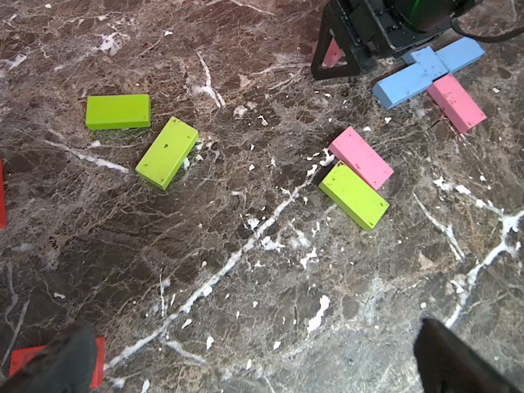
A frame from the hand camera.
**How far is the paired lime green block at (x=116, y=112) from the end effector fingertips? Reply in plain English.**
roughly 27.4 centimeters

